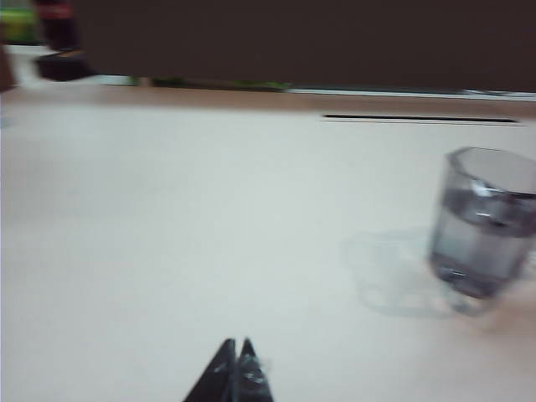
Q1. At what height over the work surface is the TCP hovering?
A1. 14.5 centimeters.

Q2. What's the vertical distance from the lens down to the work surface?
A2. 22.9 centimeters.

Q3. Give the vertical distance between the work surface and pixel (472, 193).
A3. 9.4 centimeters.

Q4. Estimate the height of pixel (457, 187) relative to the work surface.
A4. 9.1 centimeters.

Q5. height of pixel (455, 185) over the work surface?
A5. 9.1 centimeters.

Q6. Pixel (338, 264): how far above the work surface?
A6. 0.0 centimeters.

